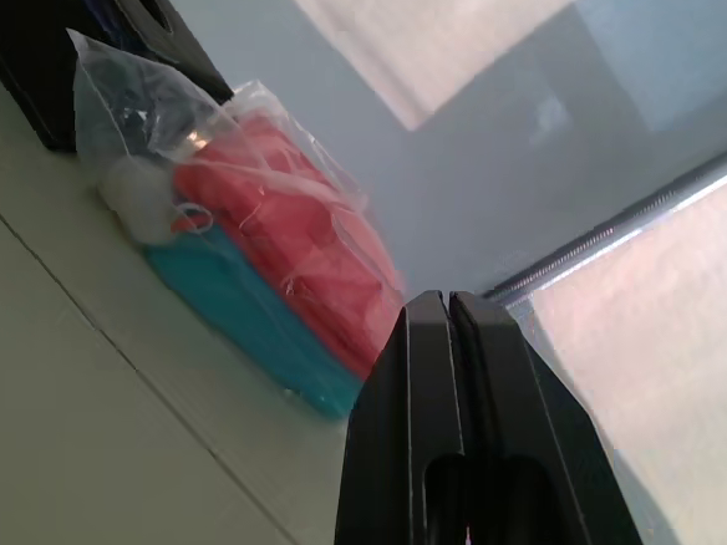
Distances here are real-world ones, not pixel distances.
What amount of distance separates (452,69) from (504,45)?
0.302ft

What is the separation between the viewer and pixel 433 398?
65mm

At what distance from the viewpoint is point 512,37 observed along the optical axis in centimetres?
79.6

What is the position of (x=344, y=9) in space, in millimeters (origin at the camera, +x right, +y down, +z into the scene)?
(-31, -432, 796)

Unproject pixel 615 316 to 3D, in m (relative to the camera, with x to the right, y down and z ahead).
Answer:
(0.450, 0.079, 0.866)

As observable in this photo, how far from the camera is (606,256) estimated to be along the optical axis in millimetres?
842

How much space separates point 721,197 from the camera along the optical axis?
80.2 cm

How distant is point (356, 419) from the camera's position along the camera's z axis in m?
0.067

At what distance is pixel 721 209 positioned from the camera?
2.643ft

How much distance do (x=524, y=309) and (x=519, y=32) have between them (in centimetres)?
46.8

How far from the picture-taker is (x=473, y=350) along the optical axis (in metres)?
0.073

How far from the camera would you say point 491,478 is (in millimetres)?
60

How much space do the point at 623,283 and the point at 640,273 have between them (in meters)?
0.033

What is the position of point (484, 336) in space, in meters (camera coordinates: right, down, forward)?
(0.018, 0.010, 0.074)

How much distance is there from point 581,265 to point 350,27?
566 mm

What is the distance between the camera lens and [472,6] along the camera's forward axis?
789 mm
